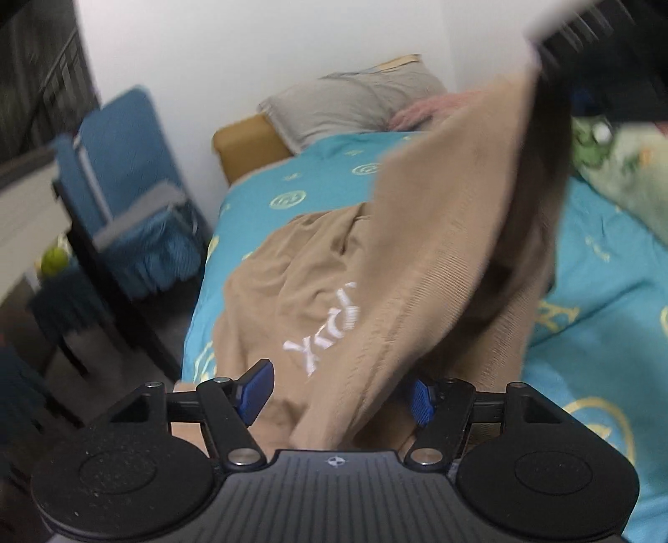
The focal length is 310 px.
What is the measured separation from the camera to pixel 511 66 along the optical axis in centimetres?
78.7

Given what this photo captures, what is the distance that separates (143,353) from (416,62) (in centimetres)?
161.2

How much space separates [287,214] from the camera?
57.7 cm

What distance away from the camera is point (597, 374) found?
176mm

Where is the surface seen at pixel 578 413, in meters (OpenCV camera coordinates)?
(0.174, 0.087, 0.161)

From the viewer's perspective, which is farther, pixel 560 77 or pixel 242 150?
pixel 242 150

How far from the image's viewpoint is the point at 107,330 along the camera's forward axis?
119.7cm

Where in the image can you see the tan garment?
(334, 293)

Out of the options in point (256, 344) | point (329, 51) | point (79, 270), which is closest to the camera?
point (256, 344)

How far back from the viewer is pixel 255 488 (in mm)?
50

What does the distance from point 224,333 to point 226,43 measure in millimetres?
1215

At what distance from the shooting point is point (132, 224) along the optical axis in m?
0.84

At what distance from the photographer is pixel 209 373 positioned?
0.30 meters

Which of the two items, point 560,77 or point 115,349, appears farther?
point 115,349

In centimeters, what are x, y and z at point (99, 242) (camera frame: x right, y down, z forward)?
(-80.4, -16.8, 82.0)

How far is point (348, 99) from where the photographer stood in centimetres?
93.7

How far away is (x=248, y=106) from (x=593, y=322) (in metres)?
1.28

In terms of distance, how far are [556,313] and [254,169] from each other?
106.5 cm
